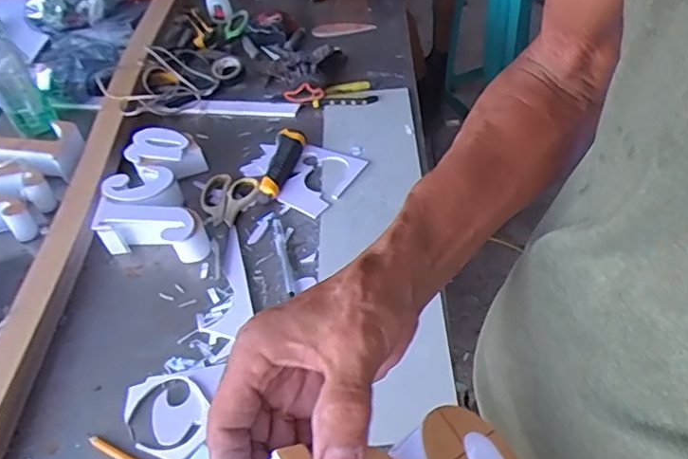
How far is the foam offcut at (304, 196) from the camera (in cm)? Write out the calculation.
Opposite edges: (261, 145), (335, 201)
Physical size ≈ 13.3 cm
Apparent size = √((335 - 261)² + (201 - 145)²) = 93 px
Focal length ≈ 560 px
Distance = focal length · physical size / apparent size = 560 · 13.3 / 93 = 80.1 cm
